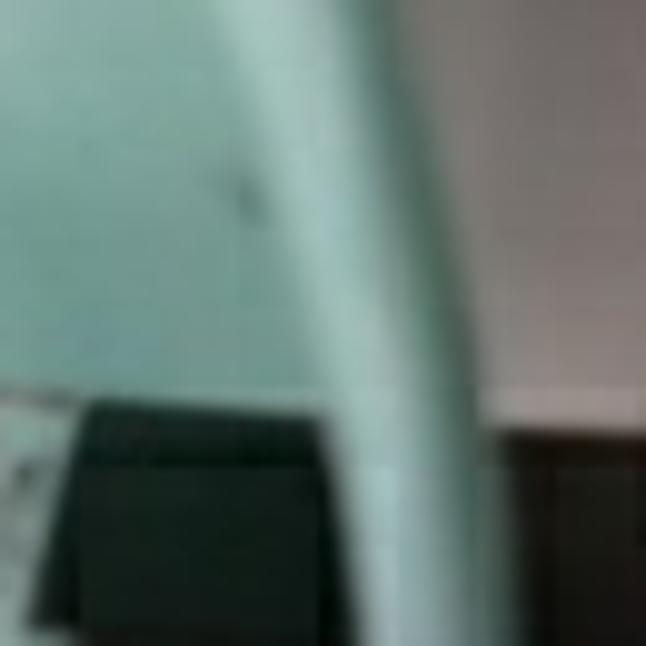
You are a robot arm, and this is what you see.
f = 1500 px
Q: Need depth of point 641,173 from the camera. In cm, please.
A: 21.1 cm
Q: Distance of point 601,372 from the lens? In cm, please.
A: 22.2 cm
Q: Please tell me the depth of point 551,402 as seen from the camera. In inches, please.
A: 8.9 in
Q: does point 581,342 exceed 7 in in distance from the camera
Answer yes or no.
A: yes
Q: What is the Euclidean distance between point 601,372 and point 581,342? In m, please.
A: 0.005 m
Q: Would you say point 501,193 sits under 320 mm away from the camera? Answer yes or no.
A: yes
